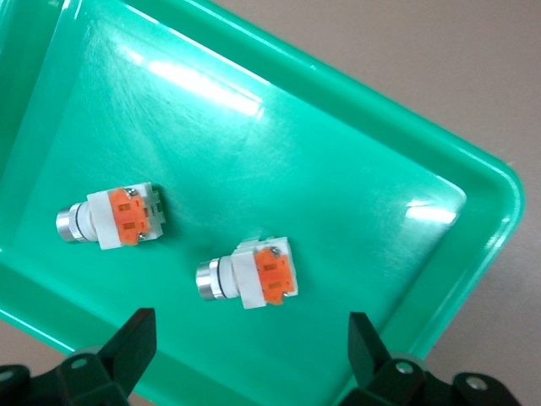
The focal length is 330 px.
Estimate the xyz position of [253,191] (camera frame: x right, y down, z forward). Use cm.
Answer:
(-1.4, -1.0, 22.5)

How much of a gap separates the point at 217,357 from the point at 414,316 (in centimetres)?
14.6

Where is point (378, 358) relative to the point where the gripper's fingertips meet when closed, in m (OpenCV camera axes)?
(0.047, -0.009, -0.050)

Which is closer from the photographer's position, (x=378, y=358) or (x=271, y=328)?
(x=378, y=358)

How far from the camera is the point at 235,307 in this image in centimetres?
24.0

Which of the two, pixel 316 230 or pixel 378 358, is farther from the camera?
pixel 316 230

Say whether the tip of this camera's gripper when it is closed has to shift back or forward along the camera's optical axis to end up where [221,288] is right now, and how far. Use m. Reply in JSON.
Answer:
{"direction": "forward", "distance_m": 0.045}

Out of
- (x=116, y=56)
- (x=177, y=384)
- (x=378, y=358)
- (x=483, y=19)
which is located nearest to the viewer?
(x=378, y=358)

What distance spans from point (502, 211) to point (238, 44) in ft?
0.61

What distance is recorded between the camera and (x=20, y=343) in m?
0.26

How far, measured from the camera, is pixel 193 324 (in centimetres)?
24.5

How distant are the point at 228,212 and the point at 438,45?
17.1 centimetres

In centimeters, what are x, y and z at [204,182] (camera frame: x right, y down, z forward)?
(-4.7, -1.7, 22.7)

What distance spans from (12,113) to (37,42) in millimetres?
51

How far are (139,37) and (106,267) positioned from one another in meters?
0.16

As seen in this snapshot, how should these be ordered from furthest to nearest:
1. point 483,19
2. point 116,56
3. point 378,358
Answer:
point 116,56 > point 483,19 > point 378,358

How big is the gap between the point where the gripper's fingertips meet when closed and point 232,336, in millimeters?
89

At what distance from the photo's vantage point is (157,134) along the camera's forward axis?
0.22m

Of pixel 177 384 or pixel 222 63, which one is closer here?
pixel 222 63

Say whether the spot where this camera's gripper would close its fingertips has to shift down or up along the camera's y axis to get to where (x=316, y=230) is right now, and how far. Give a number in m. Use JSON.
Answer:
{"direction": "up", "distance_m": 0.046}

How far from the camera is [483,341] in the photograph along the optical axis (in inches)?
9.08

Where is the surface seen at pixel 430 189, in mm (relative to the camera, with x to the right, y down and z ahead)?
(104, -12, 215)

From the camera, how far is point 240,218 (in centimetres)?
22.9

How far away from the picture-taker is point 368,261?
22.6 cm

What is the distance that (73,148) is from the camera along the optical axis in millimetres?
230

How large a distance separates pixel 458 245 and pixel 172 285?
0.653 ft

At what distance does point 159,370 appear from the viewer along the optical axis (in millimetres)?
241
